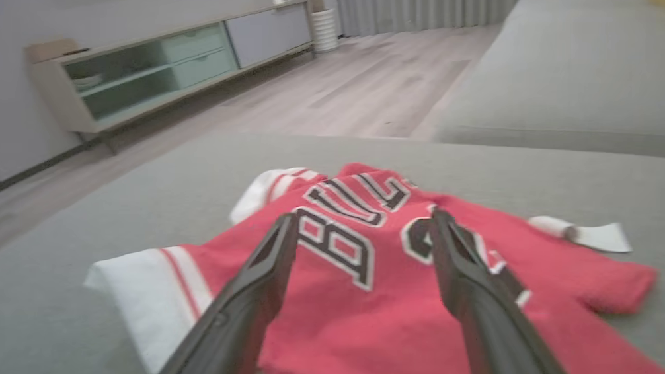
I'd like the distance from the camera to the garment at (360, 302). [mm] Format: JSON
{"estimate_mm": 190}
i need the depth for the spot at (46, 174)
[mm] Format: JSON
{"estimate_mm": 1775}
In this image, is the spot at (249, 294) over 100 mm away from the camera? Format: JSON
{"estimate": false}
